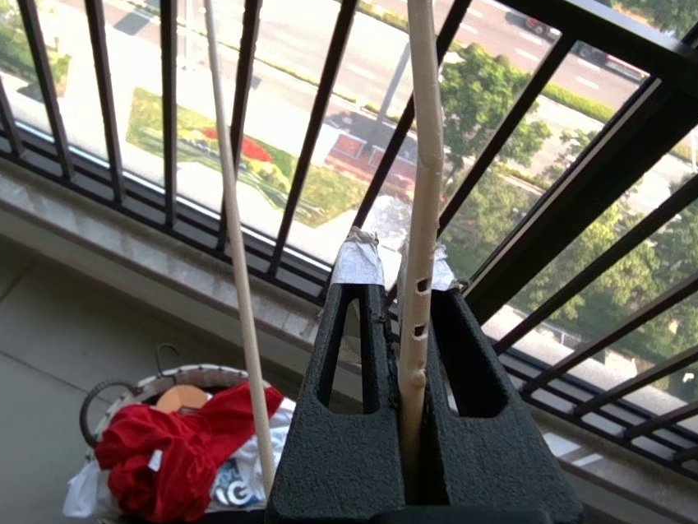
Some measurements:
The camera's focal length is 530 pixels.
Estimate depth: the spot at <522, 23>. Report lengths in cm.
62.1cm
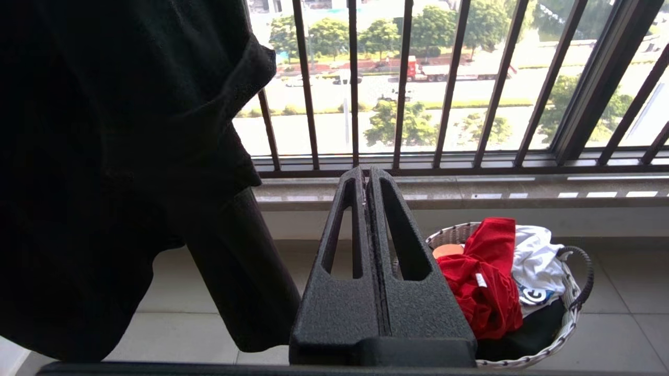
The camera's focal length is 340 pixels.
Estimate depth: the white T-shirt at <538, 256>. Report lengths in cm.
78.1cm
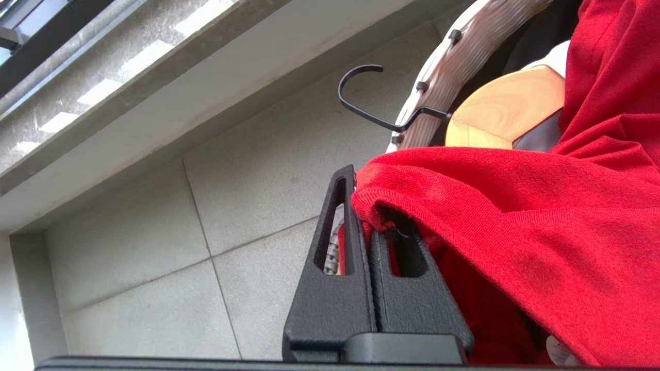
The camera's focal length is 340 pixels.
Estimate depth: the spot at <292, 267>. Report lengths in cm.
66.6cm
